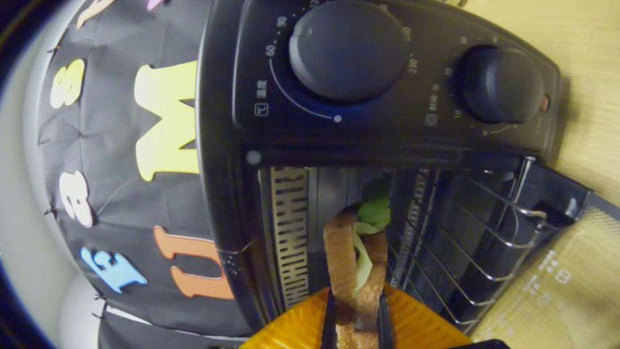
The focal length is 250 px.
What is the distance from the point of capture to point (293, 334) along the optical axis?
0.261 feet

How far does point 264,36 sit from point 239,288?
0.117m

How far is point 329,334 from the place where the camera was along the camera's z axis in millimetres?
79

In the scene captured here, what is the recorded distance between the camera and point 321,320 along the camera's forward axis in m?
0.092

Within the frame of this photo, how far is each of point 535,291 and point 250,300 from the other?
0.189 metres

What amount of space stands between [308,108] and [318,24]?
26mm

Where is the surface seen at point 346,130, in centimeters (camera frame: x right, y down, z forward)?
(1.0, -1.4, 6.8)

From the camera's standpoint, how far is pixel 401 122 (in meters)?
0.068

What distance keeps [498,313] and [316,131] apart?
215 mm

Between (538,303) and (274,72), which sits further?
(538,303)

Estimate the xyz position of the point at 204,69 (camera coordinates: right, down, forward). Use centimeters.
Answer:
(-3.2, -3.5, 6.1)

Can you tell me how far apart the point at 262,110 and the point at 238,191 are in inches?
1.22

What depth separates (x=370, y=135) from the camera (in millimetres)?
69

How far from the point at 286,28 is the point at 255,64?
0.046 ft

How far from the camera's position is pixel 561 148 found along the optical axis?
0.085m

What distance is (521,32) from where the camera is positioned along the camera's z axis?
3.93 inches

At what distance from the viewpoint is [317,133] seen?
6.8cm

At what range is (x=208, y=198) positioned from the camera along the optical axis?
0.078 meters

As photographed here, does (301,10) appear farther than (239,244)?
No

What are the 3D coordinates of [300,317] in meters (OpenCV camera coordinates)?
(-0.008, 0.074, 0.096)

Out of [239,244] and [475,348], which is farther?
[239,244]
